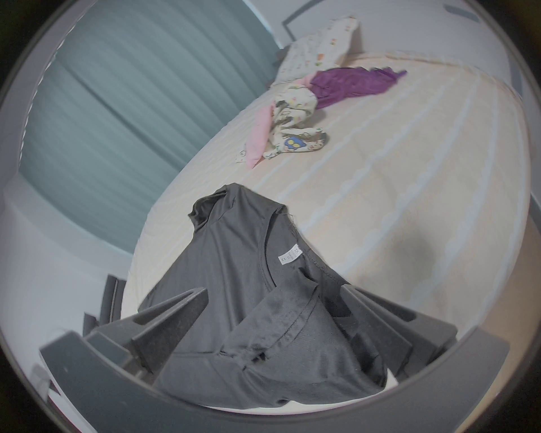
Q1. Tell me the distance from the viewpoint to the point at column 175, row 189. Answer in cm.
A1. 85.0

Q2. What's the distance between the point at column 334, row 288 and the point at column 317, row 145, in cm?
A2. 24.5

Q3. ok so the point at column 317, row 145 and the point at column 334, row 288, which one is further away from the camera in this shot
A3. point at column 317, row 145

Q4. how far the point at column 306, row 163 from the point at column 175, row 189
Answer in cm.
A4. 91.2

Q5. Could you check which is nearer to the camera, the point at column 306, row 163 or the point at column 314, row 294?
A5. point at column 314, row 294

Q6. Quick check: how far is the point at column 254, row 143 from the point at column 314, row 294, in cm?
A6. 34.3

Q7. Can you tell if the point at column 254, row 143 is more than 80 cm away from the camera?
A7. no

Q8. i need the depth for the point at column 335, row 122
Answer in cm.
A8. 28.2

